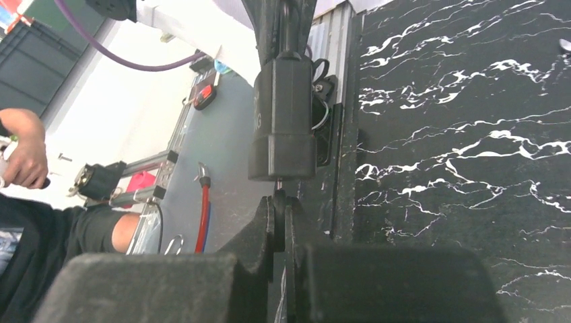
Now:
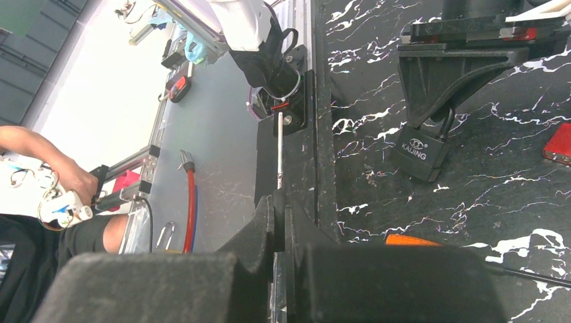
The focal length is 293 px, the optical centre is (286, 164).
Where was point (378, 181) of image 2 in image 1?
[397, 240]
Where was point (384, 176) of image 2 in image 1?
[405, 237]
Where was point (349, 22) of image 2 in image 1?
[385, 60]
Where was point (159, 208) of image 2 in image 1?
[171, 217]
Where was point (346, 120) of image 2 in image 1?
[371, 166]
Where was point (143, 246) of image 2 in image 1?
[150, 252]
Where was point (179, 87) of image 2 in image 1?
[204, 96]
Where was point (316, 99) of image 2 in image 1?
[342, 135]
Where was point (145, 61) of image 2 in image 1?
[174, 60]
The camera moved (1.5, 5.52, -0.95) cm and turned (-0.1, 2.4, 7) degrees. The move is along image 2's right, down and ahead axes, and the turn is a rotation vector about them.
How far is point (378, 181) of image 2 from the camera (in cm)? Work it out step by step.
Match in image 1: (397, 240)
Lens distortion: small
With the camera's turn undone = (397, 240) rotated by (0.1, -2.4, -7) degrees = (391, 225)
Parallax in y = 225 − 181 = 44 px
Pixels from centre = 225 − 164 = 61 px
Depth = (focal length × move down − pixels from centre × move ahead) ÷ parallax = (293 × 5.52 − 61 × (-0.95)) ÷ 44 = (1617.36 − (-57.95)) ÷ 44 = 1675.31 ÷ 44 = 38.1 cm
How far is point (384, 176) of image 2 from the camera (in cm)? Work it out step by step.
Match in image 1: (405, 237)
Lens distortion: small
With the camera's turn undone = (405, 237) rotated by (0.1, -2.4, -7) degrees = (399, 221)
Parallax in y = 221 − 176 = 45 px
Pixels from centre = 221 − 164 = 57 px
Depth = (focal length × move down − pixels from centre × move ahead) ÷ parallax = (293 × 5.52 − 57 × (-0.95)) ÷ 45 = (1617.36 − (-54.15)) ÷ 45 = 1671.51 ÷ 45 = 37.1 cm
